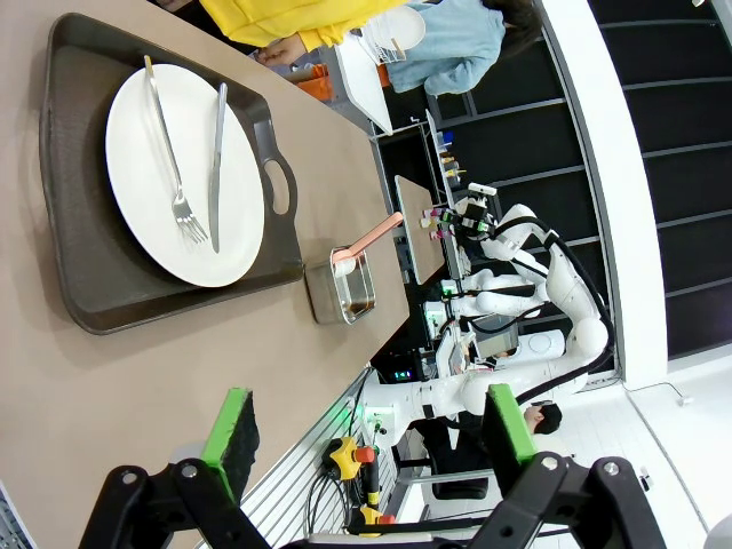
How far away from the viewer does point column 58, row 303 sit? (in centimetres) 26 centimetres
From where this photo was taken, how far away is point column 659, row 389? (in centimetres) 376 centimetres
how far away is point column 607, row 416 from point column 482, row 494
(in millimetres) 2088 millimetres
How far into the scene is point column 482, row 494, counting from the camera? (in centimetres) 257 centimetres
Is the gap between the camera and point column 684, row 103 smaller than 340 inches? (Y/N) Y
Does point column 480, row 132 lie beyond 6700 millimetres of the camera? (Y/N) N
